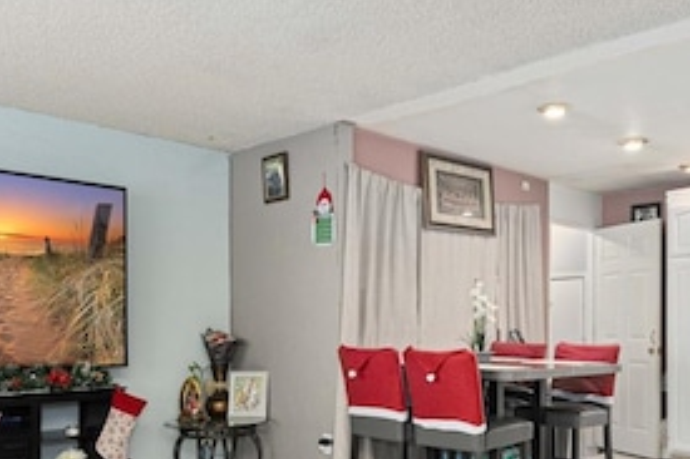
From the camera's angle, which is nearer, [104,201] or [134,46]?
[134,46]

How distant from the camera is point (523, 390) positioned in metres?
4.57

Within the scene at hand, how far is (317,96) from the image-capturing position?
4154mm

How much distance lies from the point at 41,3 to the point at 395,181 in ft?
8.05

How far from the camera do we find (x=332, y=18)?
315cm

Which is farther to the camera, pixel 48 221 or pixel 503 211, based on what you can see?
pixel 503 211

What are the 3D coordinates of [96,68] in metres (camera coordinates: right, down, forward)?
(-1.17, -0.74, 3.78)

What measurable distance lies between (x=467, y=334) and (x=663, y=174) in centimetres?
227

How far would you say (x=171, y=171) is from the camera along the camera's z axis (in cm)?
510

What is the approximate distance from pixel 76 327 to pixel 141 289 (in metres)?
0.58

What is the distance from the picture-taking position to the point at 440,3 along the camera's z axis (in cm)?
298

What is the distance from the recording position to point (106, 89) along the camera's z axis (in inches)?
160

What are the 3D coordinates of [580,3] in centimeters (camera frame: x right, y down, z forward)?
(94, -87, 293)

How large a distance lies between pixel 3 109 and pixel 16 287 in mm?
1028

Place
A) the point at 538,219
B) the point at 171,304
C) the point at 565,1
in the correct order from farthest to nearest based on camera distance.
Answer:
the point at 538,219, the point at 171,304, the point at 565,1

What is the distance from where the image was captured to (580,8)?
2980mm

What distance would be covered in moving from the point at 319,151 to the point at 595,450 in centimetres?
328

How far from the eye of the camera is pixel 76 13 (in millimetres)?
3163

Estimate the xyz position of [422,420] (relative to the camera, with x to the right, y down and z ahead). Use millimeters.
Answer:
(429, 1042, 3830)

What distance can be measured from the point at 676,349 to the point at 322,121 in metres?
3.37

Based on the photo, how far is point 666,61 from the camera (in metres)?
3.46

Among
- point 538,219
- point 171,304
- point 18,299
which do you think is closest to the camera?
point 18,299
